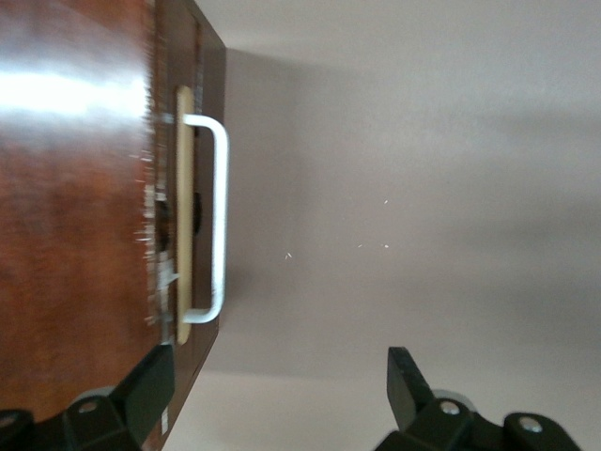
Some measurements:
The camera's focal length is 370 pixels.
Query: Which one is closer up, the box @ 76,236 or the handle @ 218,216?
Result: the box
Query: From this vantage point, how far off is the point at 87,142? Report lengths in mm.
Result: roughly 218 millimetres
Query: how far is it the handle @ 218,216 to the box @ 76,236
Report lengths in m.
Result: roughly 0.095 metres
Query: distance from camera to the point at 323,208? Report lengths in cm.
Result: roughly 44.5 centimetres
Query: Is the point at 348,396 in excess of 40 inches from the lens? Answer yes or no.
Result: no
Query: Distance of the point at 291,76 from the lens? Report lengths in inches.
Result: roughly 16.4 inches
